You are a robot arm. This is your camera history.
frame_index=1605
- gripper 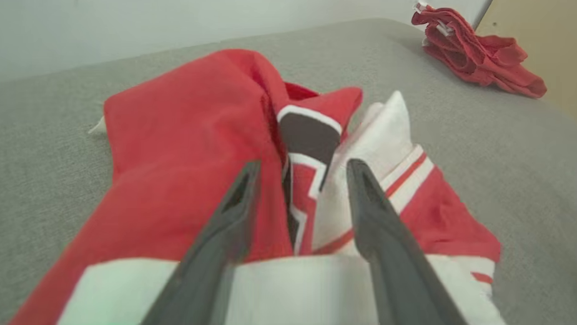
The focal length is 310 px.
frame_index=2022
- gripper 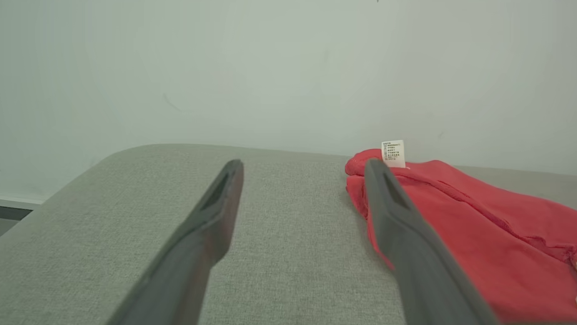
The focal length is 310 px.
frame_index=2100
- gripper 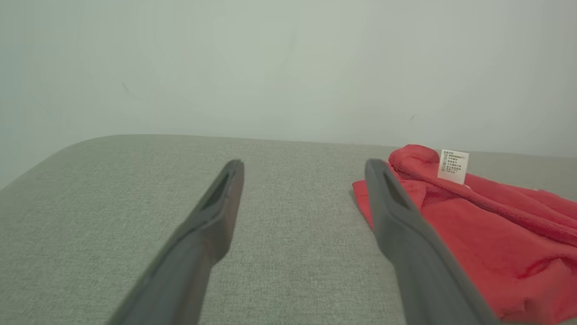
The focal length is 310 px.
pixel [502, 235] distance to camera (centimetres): 24.8
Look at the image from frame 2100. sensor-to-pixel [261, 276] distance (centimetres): 24.0
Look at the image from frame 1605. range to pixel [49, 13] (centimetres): 34.7
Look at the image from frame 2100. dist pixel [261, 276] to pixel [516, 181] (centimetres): 37.3
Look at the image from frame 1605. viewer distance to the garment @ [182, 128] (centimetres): 14.7
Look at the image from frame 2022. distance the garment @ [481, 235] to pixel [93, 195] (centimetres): 42.6
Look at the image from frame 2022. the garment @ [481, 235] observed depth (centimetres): 27.2
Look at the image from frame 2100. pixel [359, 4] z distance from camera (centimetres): 54.9
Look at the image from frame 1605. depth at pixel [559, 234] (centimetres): 23.9
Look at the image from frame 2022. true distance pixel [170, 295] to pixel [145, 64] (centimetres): 65.6
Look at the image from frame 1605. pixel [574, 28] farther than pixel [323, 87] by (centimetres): 59.9
